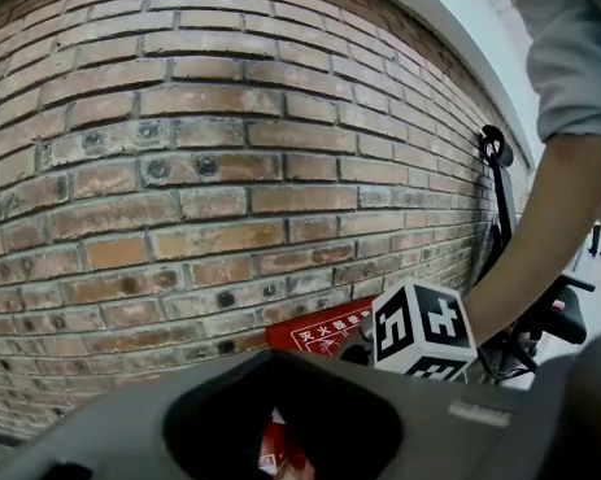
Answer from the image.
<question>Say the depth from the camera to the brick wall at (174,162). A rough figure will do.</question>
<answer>About 10in from the camera.</answer>
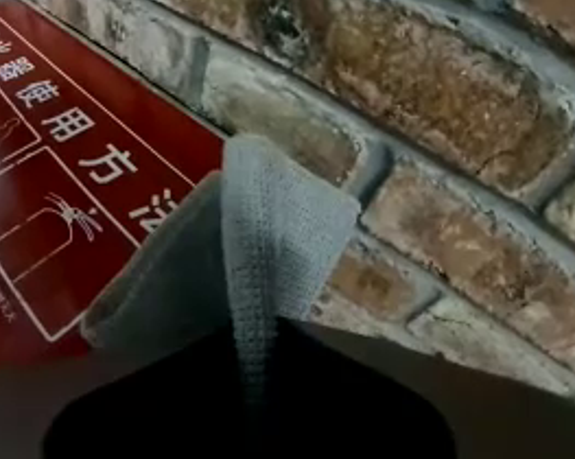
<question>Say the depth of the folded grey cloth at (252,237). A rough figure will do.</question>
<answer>About 4in from the camera.</answer>
